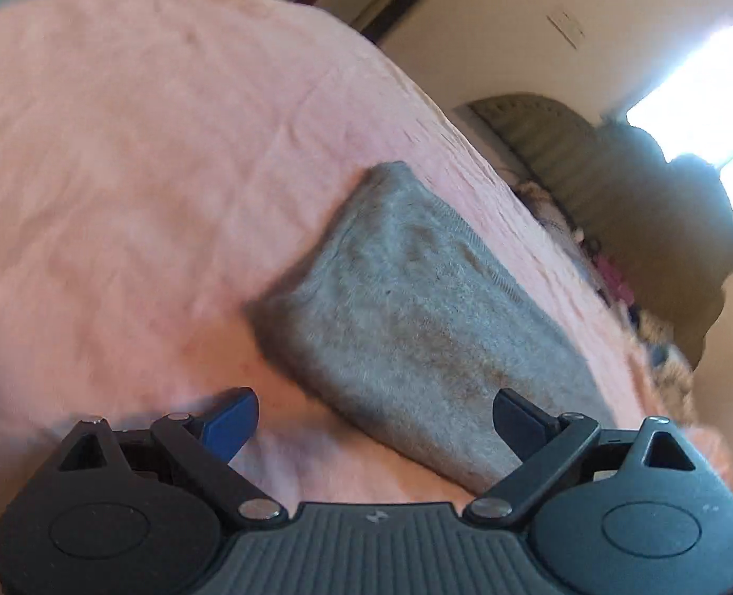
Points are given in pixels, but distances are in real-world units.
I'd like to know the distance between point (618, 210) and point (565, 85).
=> 57.4cm
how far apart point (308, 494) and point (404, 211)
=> 22.5cm
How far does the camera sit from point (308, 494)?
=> 13.4cm
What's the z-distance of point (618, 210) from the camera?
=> 139.1cm
